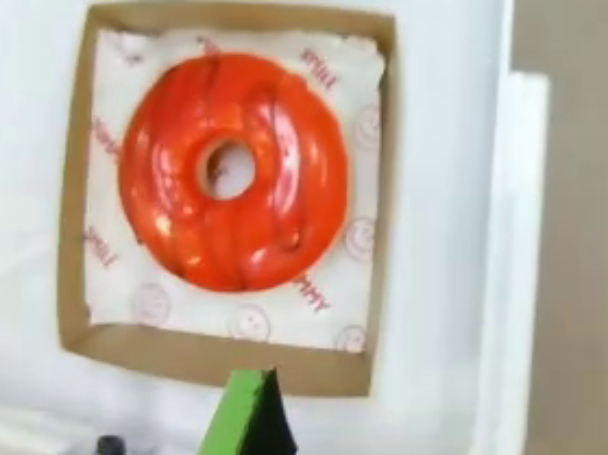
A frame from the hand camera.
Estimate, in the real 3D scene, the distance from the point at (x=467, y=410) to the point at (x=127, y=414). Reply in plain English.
I get 15.0 cm.
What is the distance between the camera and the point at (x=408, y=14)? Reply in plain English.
30.9 cm.
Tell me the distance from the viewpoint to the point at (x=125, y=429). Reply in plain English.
Approximately 34.5 cm.
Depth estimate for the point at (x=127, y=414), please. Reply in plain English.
Maybe 34.5 cm.
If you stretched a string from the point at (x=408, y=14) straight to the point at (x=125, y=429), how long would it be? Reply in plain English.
I get 22.0 cm.
